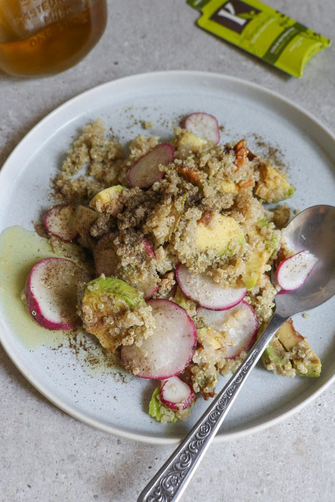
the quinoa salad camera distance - 42 centimeters.
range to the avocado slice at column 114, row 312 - 40 centimeters.
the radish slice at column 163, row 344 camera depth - 41 centimeters.
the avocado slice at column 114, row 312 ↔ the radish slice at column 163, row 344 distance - 3 centimeters.
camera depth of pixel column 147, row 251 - 41 centimeters.
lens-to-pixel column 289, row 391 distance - 42 centimeters.
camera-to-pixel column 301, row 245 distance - 44 centimeters.
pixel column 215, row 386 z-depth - 41 centimeters.
